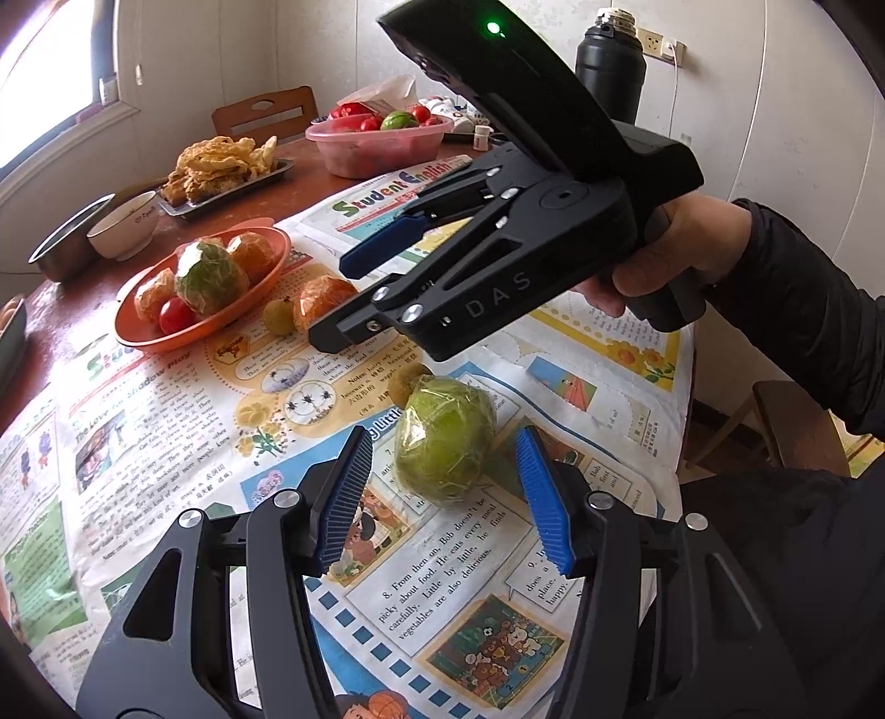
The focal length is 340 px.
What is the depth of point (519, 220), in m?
0.10
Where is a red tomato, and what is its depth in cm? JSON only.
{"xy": [177, 315], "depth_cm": 17.5}
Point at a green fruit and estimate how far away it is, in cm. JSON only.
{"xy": [447, 437], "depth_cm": 11.4}
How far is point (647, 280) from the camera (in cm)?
11.3
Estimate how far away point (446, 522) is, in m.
0.13
